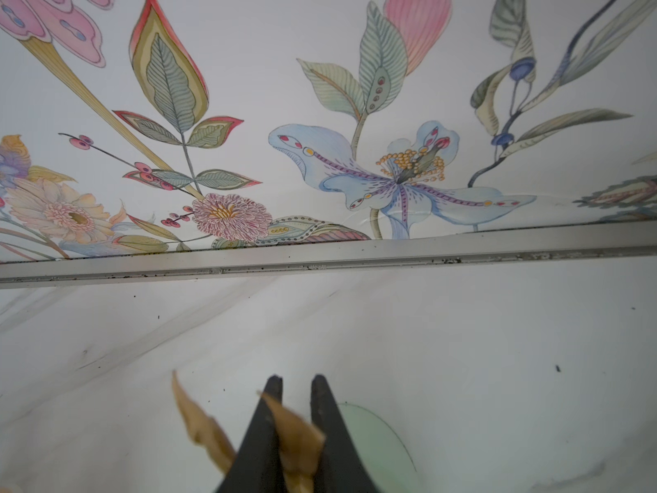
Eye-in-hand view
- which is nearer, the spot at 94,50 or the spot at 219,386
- the spot at 94,50
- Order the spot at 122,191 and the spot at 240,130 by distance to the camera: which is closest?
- the spot at 240,130
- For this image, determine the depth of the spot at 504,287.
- 26.0 cm
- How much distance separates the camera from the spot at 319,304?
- 27.7 cm
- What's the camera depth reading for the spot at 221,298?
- 29.4 cm
